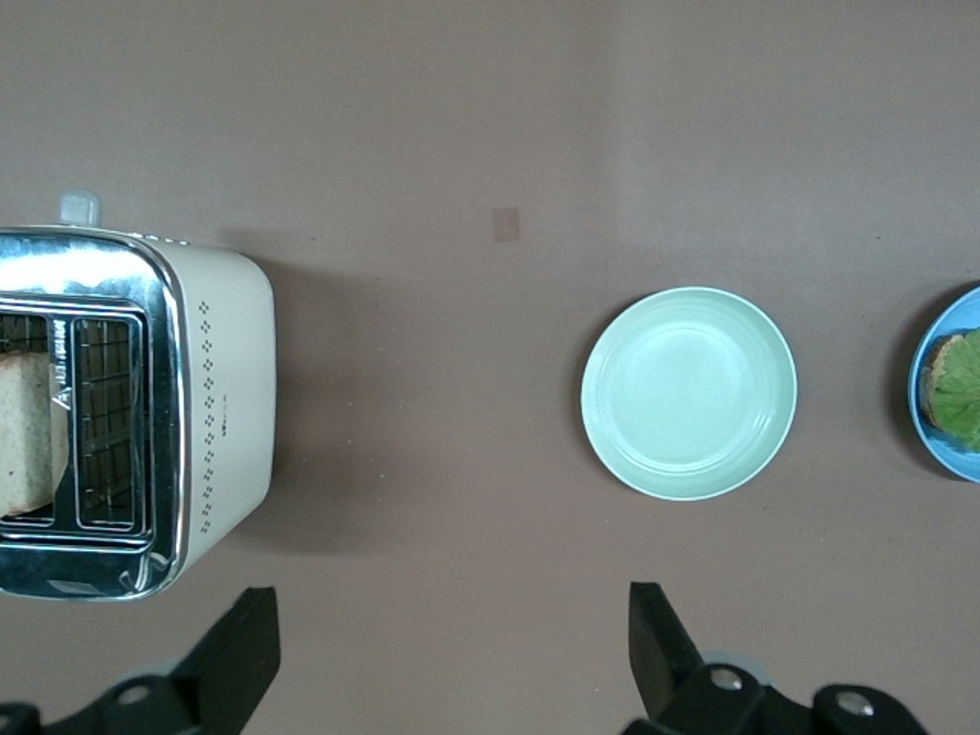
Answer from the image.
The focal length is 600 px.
Which side of the toaster do I put my fingers on to slide it closer to the gripper, right or left, in the camera view?
(a) right
(b) left
Answer: b
Which side of the frame, left or right, holds the toaster?
(a) right
(b) left
Answer: b
